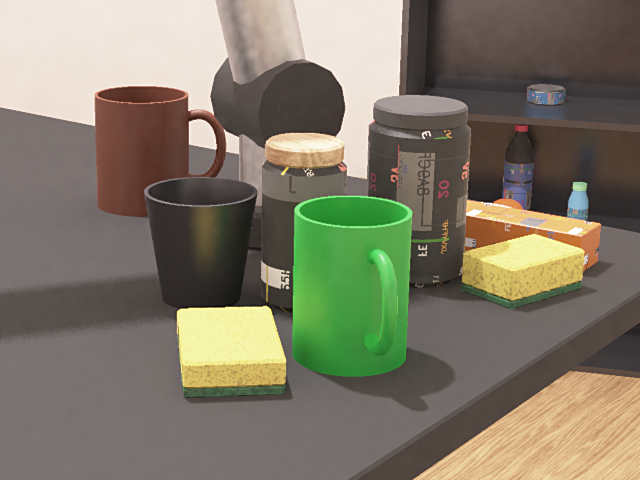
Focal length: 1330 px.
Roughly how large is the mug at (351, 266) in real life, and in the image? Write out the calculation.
True size ≈ 13.3 cm
Endpoints: (350, 376), (353, 196)
Size in pixels = √((353 - 350)² + (376 - 196)²) = 180 px
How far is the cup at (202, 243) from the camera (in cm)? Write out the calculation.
True size ≈ 7.3 cm
Endpoints: (153, 243), (248, 243)
Size in pixels = 248 - 153 = 95 px
Distance from the camera = focal length × true size / size in pixels = 1330 × 7.3 / 95 = 102.2 cm
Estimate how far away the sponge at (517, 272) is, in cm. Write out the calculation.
True size ≈ 10.2 cm
Endpoints: (462, 286), (583, 256)
Size in pixels = √((583 - 462)² + (286 - 256)²) = 125 px
Distance from the camera = focal length × true size / size in pixels = 1330 × 10.2 / 125 = 108.5 cm
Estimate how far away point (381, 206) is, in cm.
95.0
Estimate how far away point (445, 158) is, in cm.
105.9
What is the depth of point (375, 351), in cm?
88.7
